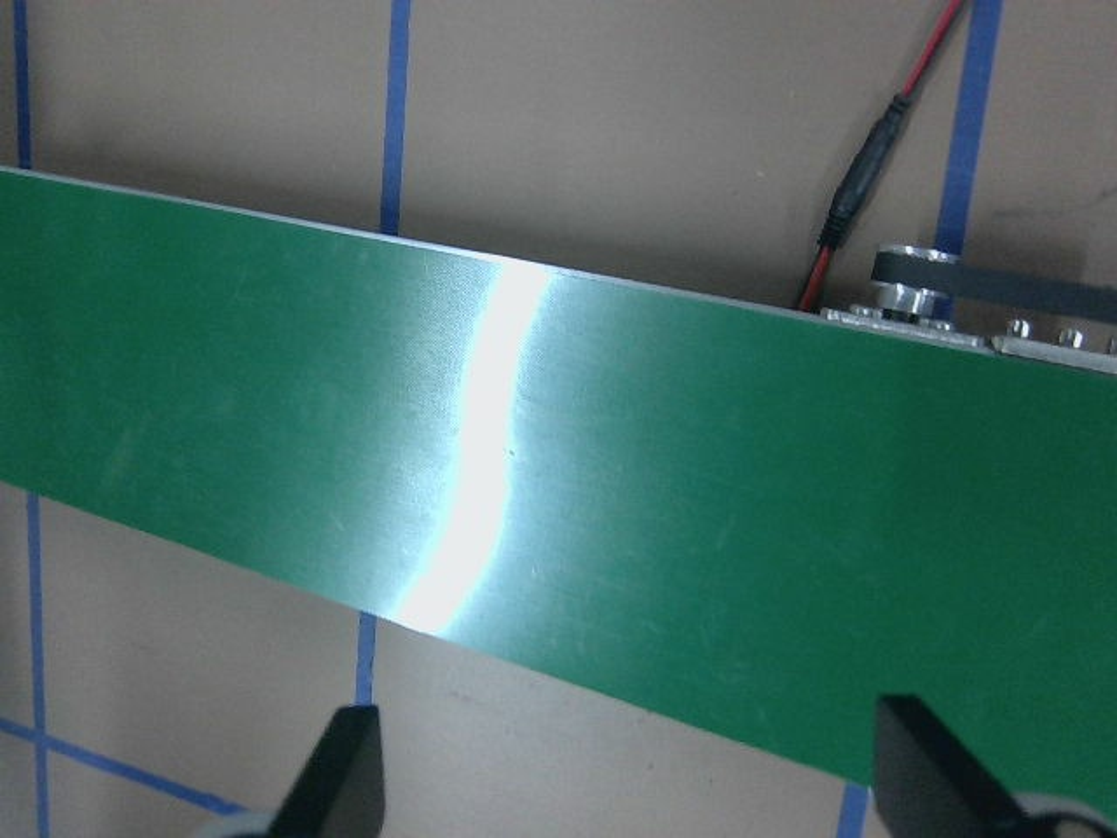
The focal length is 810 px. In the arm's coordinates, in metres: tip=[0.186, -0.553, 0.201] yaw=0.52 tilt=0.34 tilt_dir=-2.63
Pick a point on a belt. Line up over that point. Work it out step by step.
Belt: pixel (662, 526)
Going straight down, the gripper lands at: (721, 557)
Gap right in the picture ≈ -0.021 m
Gap up in the picture ≈ 0.010 m
Picture right, in the arm's axes = (cos(yaw), sin(yaw)) = (cos(0.52), sin(0.52)) = (0.868, 0.497)
Picture up, in the arm's axes = (-sin(yaw), cos(yaw)) = (-0.497, 0.868)
Move = gap right · picture right + gap up · picture up = -0.021 · (0.868, 0.497) + 0.010 · (-0.497, 0.868) = (-0.023, -0.002) m
New position = tip + move = (0.186, -0.553) + (-0.023, -0.002) = (0.163, -0.555) m
Length of the move = √((-0.023)² + (-0.002)²) = 0.023 m
Lined up before moving (within 0.02 m)? 0.023 ≥ 0.02, so no
